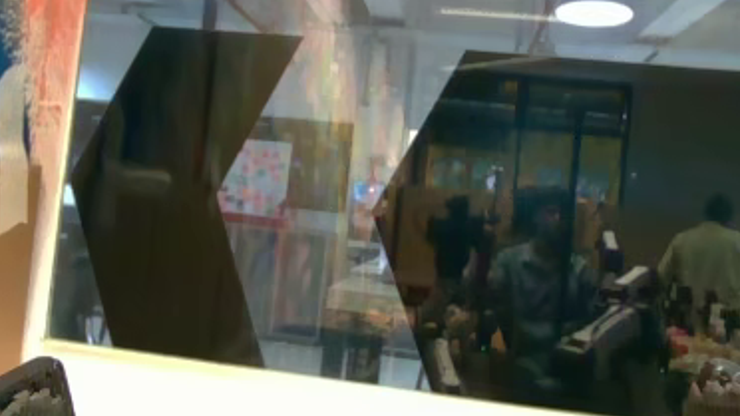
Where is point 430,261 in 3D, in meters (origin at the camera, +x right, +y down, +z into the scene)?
(0.073, 0.064, 0.788)

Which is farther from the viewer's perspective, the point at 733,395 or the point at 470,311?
the point at 470,311

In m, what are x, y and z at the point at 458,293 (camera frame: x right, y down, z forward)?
(0.106, 0.101, 0.784)

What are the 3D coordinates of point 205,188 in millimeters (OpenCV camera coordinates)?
(-208, -26, 820)

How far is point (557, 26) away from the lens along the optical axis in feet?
2.509

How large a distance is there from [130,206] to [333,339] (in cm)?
31.1

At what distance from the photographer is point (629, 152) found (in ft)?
2.491

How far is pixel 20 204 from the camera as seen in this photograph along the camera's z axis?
2.523 ft

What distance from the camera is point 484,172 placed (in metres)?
0.779

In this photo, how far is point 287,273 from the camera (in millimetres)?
809

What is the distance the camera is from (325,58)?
0.799m

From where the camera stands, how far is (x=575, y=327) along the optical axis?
76.7 centimetres

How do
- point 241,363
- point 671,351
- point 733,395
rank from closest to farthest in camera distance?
point 733,395 < point 671,351 < point 241,363

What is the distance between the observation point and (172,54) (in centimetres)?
82.4

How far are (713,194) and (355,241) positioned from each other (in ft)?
1.396

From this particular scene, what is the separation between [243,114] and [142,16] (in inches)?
7.47

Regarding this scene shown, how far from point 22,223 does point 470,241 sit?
0.536 metres

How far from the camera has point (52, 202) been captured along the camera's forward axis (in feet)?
2.707

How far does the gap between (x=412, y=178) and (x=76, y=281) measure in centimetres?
45.5

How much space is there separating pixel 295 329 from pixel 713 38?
2.003ft

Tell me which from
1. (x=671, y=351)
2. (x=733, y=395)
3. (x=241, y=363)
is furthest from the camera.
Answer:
(x=241, y=363)

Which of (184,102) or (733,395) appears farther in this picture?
(184,102)
